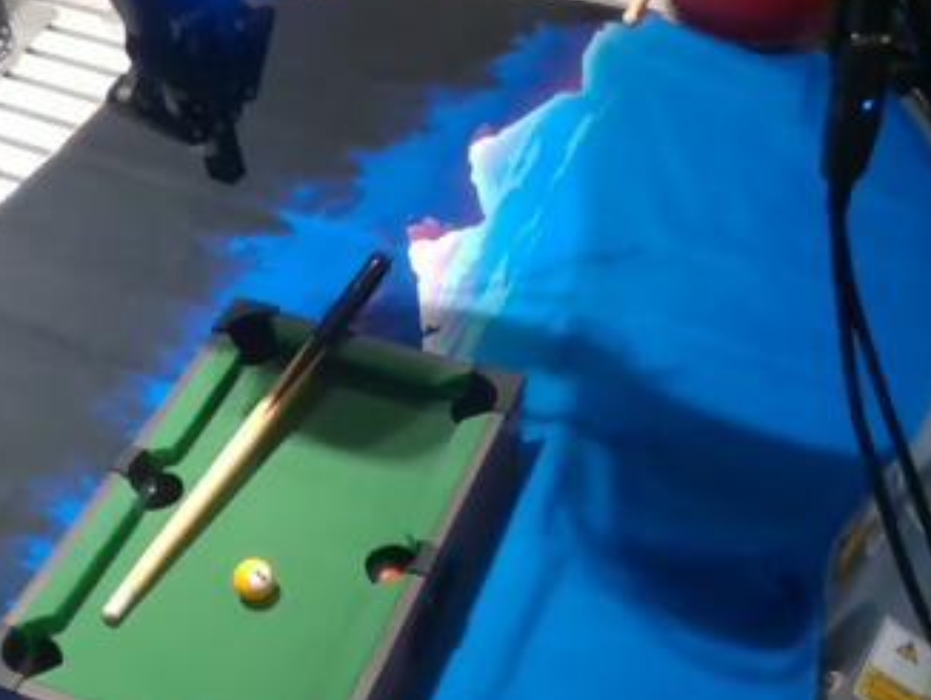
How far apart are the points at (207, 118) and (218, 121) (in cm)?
1.0
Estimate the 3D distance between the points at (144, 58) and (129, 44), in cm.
1.4
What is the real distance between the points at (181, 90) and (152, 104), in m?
0.041
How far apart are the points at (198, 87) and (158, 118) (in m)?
0.032
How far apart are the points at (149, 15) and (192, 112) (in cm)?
8.7
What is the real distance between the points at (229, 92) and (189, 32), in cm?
5.1
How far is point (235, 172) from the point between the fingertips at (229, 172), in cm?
1.2
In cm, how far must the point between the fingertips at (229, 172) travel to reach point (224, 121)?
3.8
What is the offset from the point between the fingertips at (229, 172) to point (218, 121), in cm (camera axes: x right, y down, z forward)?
-0.2, -2.3, -4.1
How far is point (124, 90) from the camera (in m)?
0.745
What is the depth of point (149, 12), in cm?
72.2
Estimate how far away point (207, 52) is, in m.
0.771
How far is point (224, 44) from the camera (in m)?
0.769
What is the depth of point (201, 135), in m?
0.797
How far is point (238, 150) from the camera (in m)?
0.822
